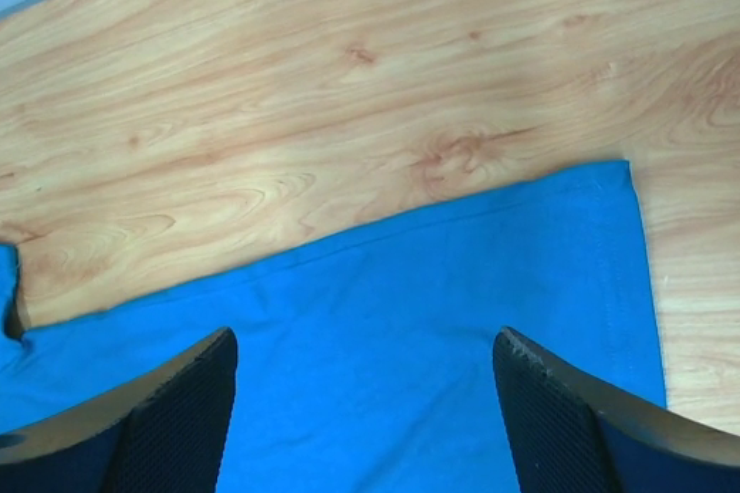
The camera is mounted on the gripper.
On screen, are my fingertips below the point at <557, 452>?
no
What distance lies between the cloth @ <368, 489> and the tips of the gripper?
about 18.8 centimetres
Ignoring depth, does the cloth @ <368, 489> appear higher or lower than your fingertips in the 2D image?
lower
